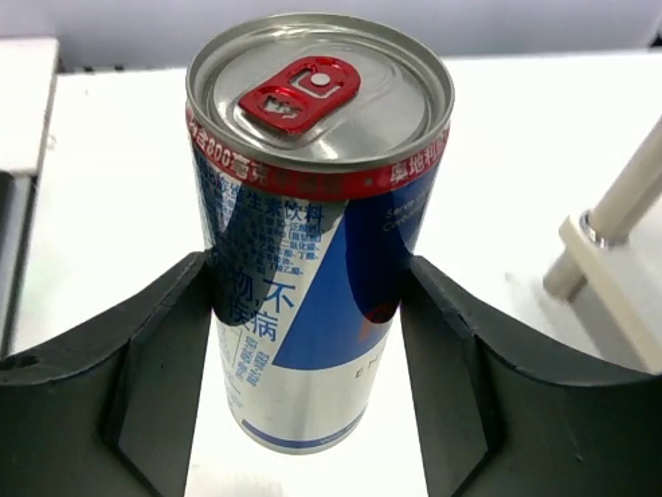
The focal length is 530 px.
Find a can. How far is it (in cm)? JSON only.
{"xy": [317, 113], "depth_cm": 9.4}
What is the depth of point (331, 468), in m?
0.28
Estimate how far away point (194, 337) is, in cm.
12.3
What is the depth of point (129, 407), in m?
0.08
